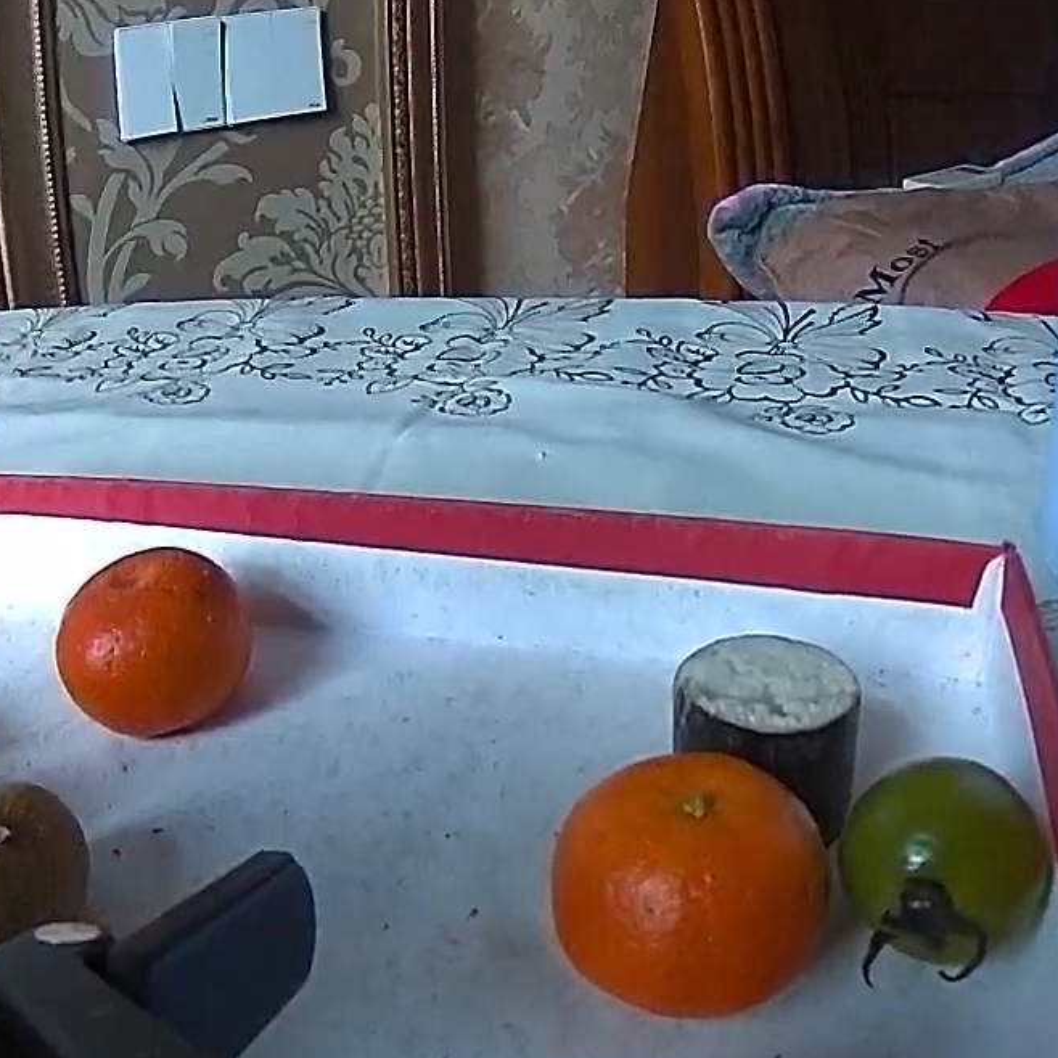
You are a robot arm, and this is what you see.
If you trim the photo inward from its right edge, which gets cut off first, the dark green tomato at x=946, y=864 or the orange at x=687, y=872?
the dark green tomato
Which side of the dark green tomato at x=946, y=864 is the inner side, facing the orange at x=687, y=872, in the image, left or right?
left
